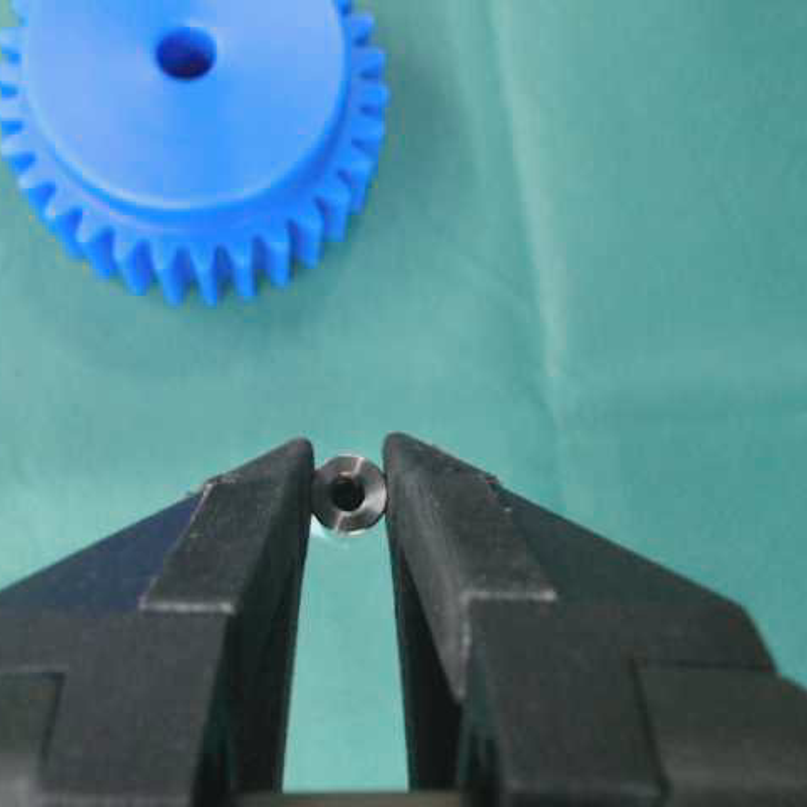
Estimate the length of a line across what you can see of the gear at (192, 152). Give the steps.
Physical span: about 8.1 cm
Edges: (2, 152), (379, 152)
Apparent span = 379 - 2 = 377 px
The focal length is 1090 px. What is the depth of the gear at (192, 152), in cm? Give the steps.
Distance = focal length * physical span / apparent span = 1090 * 8.1 / 377 = 23.4 cm
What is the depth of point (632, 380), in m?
0.261
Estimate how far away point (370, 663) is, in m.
0.251
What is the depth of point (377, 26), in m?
0.271
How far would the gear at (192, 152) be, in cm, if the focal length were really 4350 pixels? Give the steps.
Distance = focal length * physical span / apparent span = 4350 * 8.1 / 377 = 93.5 cm
